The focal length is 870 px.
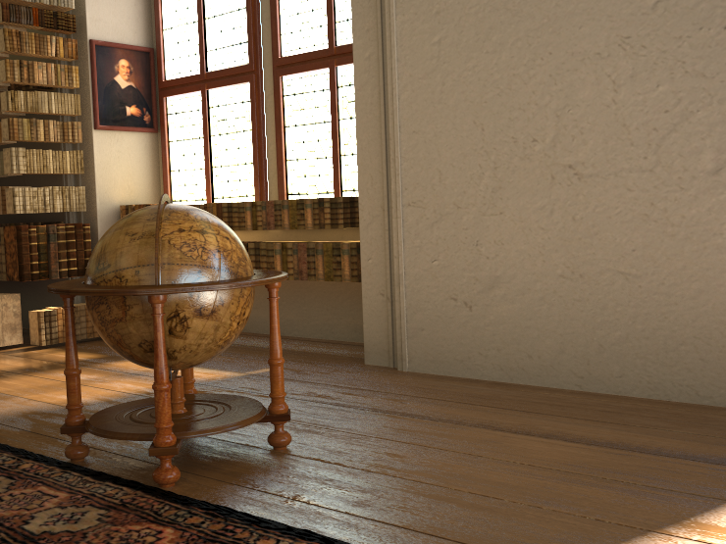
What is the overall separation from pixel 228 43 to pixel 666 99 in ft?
17.7

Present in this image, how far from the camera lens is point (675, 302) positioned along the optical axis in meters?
5.60

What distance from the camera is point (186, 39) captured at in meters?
9.91

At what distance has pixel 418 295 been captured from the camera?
22.6 ft

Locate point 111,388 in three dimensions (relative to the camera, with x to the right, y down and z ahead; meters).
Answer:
(-1.96, 0.91, 6.75)

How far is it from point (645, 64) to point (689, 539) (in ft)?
10.8

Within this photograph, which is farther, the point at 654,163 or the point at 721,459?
the point at 654,163

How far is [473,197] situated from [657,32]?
1.72 m

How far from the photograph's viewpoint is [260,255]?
8.52m

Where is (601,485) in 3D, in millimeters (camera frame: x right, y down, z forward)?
(1106, 990, 4048)

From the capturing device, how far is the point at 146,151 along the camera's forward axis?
1027 cm

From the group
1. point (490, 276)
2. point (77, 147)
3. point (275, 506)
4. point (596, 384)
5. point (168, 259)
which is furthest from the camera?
point (77, 147)

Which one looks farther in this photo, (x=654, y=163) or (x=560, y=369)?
(x=560, y=369)

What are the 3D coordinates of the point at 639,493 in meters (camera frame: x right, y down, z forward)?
(1.24, 0.99, 3.92)

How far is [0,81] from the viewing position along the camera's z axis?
9.01 meters

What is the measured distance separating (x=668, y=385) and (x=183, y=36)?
6.81 metres

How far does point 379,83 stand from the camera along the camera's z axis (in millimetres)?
7088

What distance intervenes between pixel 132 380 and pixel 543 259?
11.2ft

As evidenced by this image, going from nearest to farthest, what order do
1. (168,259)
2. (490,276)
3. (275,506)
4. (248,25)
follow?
(275,506) < (168,259) < (490,276) < (248,25)

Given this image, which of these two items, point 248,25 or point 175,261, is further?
point 248,25

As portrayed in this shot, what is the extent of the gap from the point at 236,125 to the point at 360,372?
3.71 m

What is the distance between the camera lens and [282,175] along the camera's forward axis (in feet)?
29.6

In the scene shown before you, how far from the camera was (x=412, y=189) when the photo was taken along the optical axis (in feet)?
22.5
